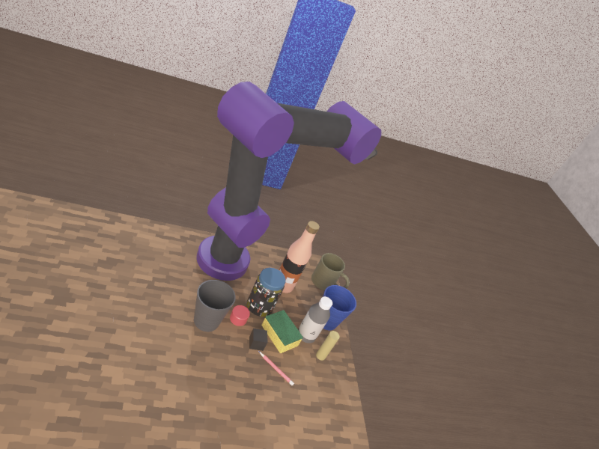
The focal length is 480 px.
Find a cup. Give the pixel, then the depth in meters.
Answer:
(340,303), 1.292 meters

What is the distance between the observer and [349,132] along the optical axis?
1141 mm

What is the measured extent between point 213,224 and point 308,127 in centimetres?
164.3

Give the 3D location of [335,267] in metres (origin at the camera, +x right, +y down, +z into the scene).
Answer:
(0.107, 0.126, 1.403)

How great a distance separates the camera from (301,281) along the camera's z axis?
1372 millimetres

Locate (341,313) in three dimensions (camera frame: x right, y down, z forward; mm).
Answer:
(105, 224, 1207)

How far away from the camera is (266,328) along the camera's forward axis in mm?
1186

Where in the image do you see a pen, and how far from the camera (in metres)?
(277, 369), 1.118 metres

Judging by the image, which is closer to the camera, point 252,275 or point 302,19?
point 252,275

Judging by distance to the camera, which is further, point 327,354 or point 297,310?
point 297,310

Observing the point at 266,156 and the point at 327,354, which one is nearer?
the point at 266,156

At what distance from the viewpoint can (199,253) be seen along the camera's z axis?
1.268 meters

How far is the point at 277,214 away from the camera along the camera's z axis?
112.85 inches

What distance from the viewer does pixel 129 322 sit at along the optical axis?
107.9 centimetres

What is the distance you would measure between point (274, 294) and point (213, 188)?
5.790 feet

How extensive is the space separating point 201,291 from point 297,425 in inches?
14.48

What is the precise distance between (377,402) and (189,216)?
1338 mm

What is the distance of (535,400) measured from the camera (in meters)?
2.478

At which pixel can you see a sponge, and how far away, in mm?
[281,331], 1166 mm

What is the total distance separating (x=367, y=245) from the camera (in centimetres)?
295.9

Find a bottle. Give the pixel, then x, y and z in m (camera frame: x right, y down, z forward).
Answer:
(298, 257), at (-0.003, 0.084, 1.231)
